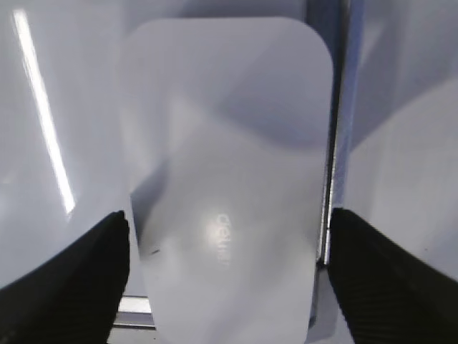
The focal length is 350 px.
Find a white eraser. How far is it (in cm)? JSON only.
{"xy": [222, 128], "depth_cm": 10.6}
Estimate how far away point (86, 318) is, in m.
0.085
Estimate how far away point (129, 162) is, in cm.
11.1
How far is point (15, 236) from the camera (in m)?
0.183
